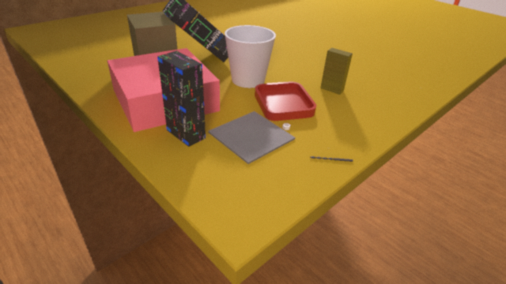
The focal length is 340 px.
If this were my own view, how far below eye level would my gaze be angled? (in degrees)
37°
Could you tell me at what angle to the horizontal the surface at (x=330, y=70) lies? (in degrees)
90°
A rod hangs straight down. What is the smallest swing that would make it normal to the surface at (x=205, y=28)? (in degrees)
90°
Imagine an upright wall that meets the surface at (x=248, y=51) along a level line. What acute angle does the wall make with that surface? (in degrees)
9°
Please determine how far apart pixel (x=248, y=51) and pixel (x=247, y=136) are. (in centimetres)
15.2 cm
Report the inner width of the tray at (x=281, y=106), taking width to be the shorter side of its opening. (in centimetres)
7.3 cm
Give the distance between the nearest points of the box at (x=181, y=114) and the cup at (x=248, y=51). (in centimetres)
13.0 cm
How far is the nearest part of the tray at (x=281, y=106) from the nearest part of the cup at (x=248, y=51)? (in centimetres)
1.5 cm
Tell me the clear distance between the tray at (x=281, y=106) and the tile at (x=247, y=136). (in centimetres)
0.5 cm
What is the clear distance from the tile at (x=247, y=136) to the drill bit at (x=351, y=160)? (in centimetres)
3.9 cm
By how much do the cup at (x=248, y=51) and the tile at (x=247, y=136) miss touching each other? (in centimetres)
8.0 cm
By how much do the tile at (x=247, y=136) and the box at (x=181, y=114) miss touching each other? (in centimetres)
1.1 cm
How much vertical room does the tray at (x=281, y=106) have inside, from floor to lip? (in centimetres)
1.0 cm
